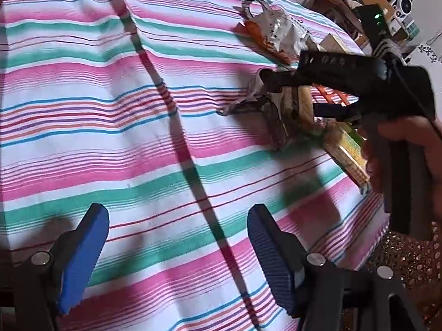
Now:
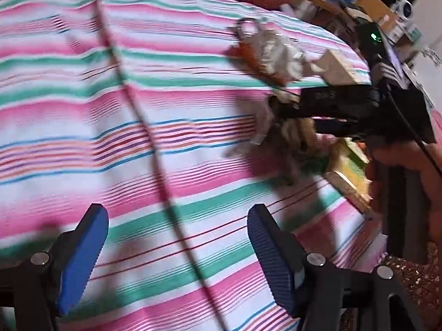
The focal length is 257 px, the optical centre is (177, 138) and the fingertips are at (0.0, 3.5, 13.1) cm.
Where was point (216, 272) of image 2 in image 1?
[235, 232]
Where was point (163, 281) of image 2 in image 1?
[183, 241]
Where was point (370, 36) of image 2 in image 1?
[373, 17]
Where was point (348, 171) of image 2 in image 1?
[348, 146]
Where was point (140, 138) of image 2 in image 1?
[157, 101]
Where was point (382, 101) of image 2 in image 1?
[388, 75]
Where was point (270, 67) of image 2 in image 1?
[277, 45]
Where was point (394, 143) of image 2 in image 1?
[397, 118]
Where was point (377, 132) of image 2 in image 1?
[378, 109]
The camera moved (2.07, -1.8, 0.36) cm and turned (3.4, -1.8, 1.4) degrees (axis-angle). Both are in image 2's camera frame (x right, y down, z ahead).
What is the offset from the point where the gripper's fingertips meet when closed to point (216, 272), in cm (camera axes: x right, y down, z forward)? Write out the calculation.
Match in image 1: (235, 232)
Lens distortion: noticeable, but triangulation still works here
Corrected for the turn = (235, 232) rotated by (-3.4, 1.8, -1.4) degrees = (248, 249)
Parallax in x = 248 - 216 = 32 px
Pixels from centre = 248 - 177 = 71 px
Depth = (focal length · move right - pixels from centre · move ahead) / parallax = (257 · 2.07 - 71 · 0.36) / 32 = (531.99 - 25.56) / 32 = 506.43 / 32 = 15.8 cm
Right of the camera ≈ 2.7 cm
Down from the camera ≈ 9.2 cm
Offset = (right, down, depth) - fingertips = (2.7, 9.2, 15.8) - (0.0, 3.5, 13.1) = (2.7, 5.7, 2.7) cm
Between the fingers? no
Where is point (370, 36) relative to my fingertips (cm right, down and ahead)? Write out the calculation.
Match in image 1: (373, 17)
Lens distortion: too large to triangulate
Depth ≈ 17.5 cm
Right of the camera ≈ 17.9 cm
Down from the camera ≈ -9.5 cm
Offset = (right, down, depth) - fingertips = (17.9, -9.5, 17.5) - (0.0, 3.5, 13.1) = (17.9, -13.0, 4.4) cm
Between the fingers? no
